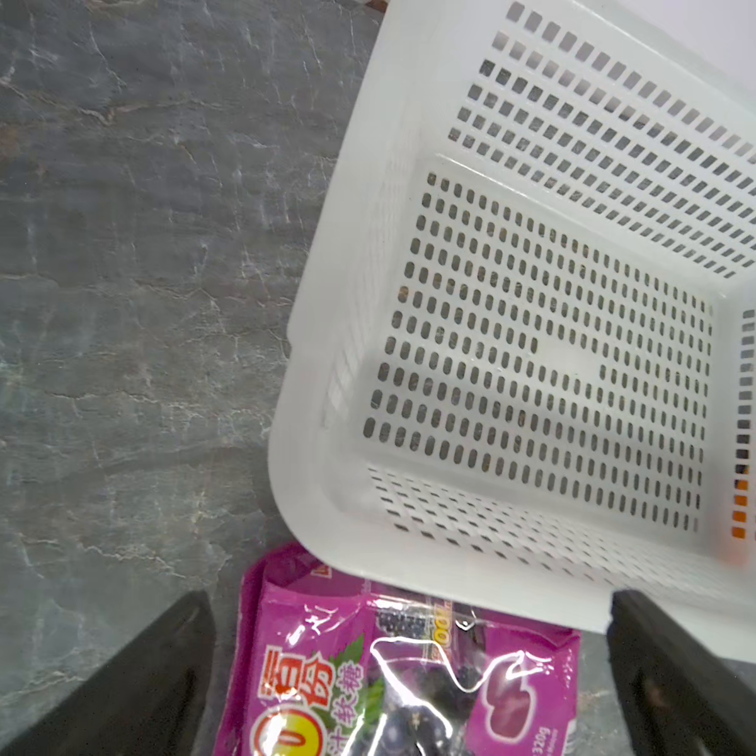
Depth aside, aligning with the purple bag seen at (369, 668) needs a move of 1.4 cm to the left and 8.3 cm down.
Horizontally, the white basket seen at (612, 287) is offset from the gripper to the right.
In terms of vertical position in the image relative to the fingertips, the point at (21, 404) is further up.
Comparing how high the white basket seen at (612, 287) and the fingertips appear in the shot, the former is higher.
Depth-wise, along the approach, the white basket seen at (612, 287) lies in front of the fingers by 24.9 cm.
